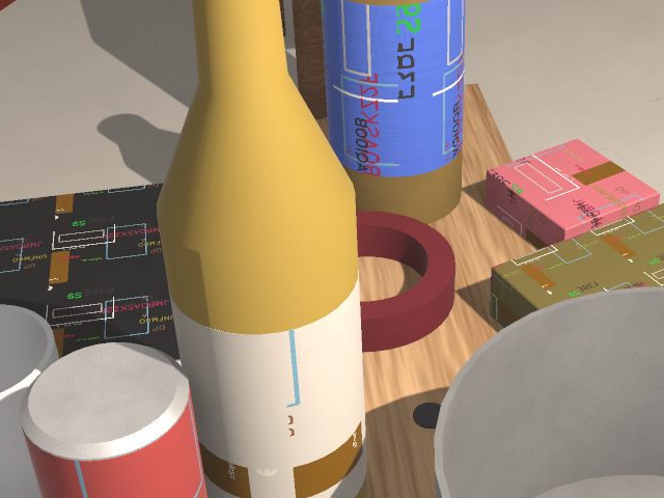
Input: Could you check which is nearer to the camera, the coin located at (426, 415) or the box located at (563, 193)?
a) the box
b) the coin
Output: b
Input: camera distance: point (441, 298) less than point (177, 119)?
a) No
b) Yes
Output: b
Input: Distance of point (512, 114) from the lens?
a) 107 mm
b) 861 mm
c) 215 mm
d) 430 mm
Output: b
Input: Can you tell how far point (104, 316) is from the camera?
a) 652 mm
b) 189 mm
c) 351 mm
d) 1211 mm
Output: a
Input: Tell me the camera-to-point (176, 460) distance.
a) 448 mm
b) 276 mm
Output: a
